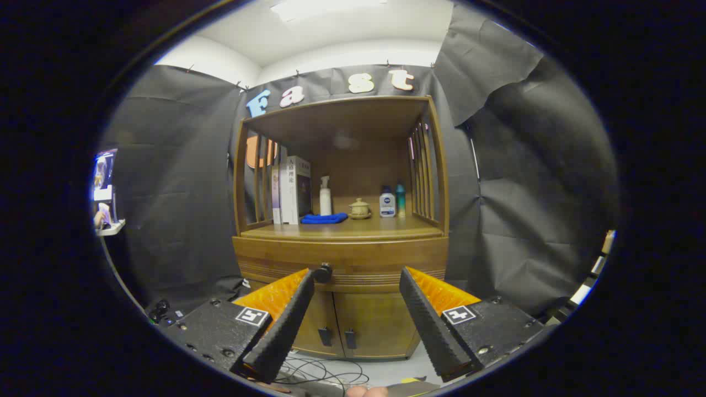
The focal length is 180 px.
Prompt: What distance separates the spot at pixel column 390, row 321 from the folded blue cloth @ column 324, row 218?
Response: 44.4 centimeters.

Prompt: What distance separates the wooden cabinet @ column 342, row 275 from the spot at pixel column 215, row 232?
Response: 119.1 centimeters.

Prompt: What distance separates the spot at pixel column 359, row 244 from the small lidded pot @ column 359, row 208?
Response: 29.3 centimeters.

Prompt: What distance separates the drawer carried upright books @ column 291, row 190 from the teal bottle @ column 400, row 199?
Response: 41.9 centimeters.

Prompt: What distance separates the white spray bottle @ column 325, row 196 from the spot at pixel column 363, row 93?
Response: 89.9 centimeters.

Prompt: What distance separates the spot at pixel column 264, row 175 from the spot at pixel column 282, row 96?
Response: 104.8 centimeters.

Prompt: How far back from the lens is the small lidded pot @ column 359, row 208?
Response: 65.9 centimeters.

